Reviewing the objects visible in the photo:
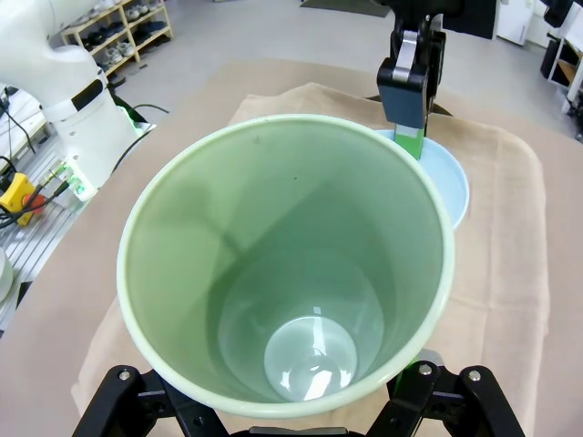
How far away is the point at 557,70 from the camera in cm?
190.4

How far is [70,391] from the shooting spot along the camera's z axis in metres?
0.204

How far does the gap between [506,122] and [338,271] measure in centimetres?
34.1

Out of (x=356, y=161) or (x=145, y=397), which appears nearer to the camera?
(x=145, y=397)

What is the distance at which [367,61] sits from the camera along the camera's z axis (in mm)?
2089

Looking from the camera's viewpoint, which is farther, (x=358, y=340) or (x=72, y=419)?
(x=72, y=419)

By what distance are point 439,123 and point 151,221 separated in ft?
1.048

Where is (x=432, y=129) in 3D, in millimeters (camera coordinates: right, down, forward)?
(144, -103, 320)

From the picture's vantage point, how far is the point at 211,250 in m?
0.127

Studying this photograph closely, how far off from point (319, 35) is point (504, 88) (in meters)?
1.511

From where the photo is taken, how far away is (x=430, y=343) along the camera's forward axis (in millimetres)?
204

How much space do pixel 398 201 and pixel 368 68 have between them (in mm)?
2236

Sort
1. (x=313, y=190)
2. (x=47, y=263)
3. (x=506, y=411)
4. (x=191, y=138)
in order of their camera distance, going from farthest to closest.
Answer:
1. (x=191, y=138)
2. (x=47, y=263)
3. (x=313, y=190)
4. (x=506, y=411)

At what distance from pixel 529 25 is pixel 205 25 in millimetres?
3316

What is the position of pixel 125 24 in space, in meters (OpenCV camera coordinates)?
(-1.449, -1.715, 2.158)

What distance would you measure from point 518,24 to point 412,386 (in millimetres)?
3588

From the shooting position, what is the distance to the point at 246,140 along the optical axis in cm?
11.3

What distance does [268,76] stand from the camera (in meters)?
0.423

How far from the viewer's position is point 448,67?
2032mm

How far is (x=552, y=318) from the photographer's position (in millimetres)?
209

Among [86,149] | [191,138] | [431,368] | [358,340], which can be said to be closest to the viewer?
[431,368]

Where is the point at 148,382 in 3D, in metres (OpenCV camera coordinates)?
(-0.048, 0.050, 0.091)

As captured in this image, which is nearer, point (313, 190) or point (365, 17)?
point (313, 190)
